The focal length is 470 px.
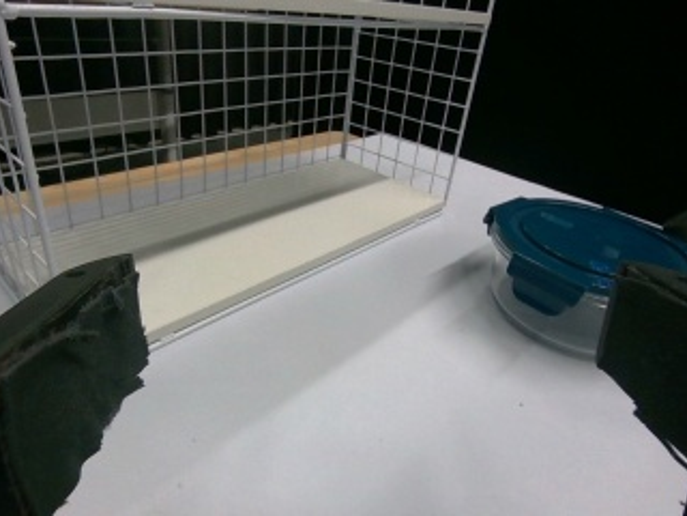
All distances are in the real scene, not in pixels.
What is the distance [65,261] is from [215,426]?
0.18 metres

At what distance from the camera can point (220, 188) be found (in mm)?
474

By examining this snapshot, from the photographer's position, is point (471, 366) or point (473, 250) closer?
point (471, 366)

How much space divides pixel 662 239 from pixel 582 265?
10.8cm

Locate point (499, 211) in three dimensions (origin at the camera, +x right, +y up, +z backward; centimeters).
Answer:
(12.2, 3.6, -36.9)

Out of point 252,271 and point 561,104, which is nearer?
point 252,271

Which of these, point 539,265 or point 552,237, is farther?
point 552,237

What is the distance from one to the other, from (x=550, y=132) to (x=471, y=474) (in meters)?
0.71

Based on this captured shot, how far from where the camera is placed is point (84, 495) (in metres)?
0.20

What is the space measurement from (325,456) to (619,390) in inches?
7.96

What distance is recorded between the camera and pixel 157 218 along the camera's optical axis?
0.40m

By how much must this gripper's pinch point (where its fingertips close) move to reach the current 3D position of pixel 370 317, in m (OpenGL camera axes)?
(0.014, -0.036, -0.230)

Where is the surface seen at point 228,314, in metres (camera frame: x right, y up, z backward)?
(-0.081, -0.040, -0.325)

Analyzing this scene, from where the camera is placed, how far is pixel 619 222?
380 mm

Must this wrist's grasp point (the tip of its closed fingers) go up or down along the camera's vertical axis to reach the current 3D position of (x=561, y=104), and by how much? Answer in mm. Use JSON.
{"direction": "up", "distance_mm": 261}

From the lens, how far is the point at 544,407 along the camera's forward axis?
28.7 cm

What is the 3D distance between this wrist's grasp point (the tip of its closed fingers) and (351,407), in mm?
172

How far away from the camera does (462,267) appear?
1.391ft

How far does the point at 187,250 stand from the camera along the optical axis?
0.36 m

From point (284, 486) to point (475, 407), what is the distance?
124 millimetres

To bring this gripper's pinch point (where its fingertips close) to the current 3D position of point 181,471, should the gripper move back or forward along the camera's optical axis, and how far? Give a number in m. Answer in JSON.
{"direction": "forward", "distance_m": 0.105}

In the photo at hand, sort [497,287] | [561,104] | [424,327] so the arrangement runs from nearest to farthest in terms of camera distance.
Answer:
[424,327] < [497,287] < [561,104]

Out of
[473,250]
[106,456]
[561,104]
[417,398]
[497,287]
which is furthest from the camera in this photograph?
[561,104]

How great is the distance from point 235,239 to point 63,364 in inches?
13.04

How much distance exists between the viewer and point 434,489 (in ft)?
0.75

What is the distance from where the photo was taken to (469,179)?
63.3 centimetres

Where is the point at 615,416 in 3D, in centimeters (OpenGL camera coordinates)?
(16.5, -9.6, -28.8)
